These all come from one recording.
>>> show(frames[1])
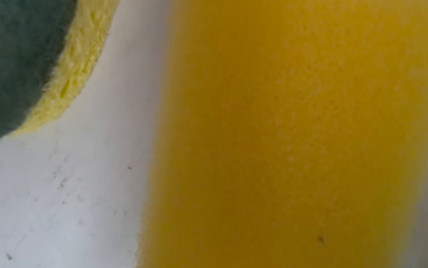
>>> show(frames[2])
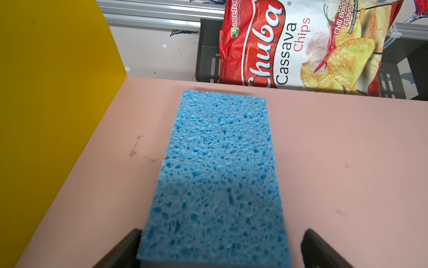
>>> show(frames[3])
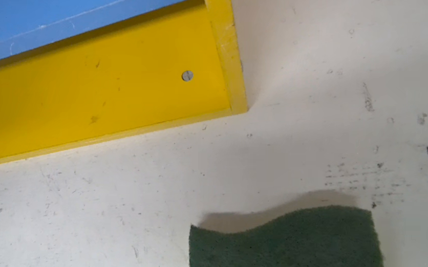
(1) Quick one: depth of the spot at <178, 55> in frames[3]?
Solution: roughly 296 mm
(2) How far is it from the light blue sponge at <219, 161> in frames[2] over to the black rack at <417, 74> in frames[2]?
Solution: roughly 422 mm
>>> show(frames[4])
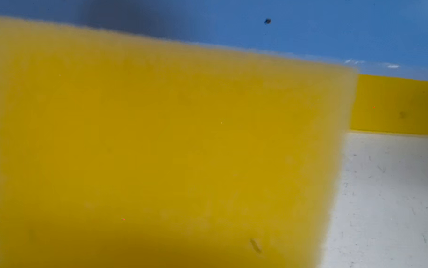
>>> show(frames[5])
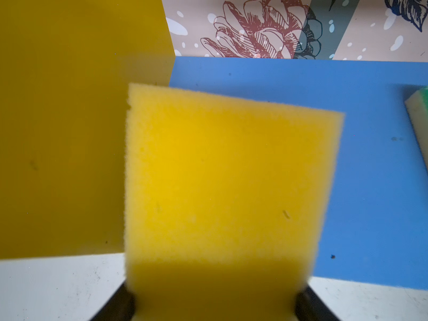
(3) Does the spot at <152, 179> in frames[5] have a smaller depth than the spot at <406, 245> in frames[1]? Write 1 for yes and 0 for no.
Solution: 1
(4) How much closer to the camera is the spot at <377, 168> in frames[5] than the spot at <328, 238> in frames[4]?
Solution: 167 mm
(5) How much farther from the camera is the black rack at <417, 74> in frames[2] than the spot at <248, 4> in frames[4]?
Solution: 155 mm
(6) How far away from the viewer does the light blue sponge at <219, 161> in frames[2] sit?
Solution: roughly 116 mm
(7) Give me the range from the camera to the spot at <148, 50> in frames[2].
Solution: roughly 404 mm
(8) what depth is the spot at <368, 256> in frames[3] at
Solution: roughly 218 mm
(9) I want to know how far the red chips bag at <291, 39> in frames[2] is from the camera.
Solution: roughly 262 mm
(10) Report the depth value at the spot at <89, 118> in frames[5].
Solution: roughly 94 mm
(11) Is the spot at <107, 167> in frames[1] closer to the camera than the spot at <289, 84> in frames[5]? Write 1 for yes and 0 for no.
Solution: 1
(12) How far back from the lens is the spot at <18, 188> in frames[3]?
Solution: roughly 291 mm
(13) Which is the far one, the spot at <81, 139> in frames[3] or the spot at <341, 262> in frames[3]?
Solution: the spot at <81, 139> in frames[3]
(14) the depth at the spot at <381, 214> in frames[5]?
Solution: roughly 138 mm
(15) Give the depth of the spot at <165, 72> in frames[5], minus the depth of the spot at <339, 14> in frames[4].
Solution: 25 mm
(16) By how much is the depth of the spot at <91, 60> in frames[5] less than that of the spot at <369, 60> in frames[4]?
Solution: 75 mm
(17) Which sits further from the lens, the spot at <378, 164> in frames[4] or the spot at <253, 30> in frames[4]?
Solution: the spot at <378, 164> in frames[4]
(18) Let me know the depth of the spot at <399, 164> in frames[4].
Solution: roughly 360 mm
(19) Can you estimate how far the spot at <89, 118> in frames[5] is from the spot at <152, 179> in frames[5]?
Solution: roughly 63 mm
